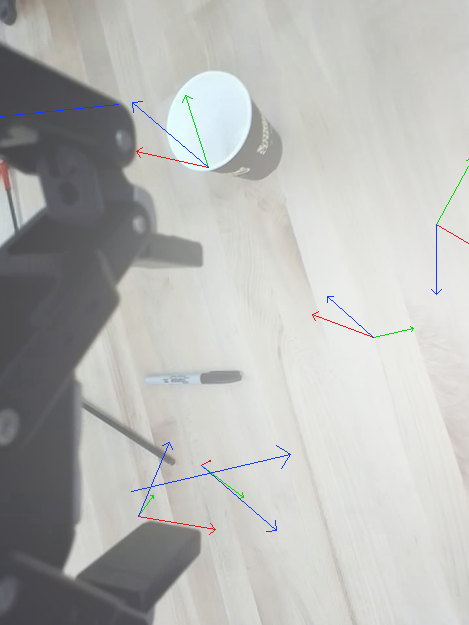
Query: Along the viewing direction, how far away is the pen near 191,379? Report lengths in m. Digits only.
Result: 0.557
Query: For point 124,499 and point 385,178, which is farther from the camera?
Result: point 124,499
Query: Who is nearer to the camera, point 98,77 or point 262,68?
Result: point 262,68
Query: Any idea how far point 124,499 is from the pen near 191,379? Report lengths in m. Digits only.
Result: 0.198
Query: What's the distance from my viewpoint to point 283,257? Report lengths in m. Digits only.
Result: 0.510
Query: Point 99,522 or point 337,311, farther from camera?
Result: point 99,522
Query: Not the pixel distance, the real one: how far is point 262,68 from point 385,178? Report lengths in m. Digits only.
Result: 0.186
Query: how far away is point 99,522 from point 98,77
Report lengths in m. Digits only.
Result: 0.587
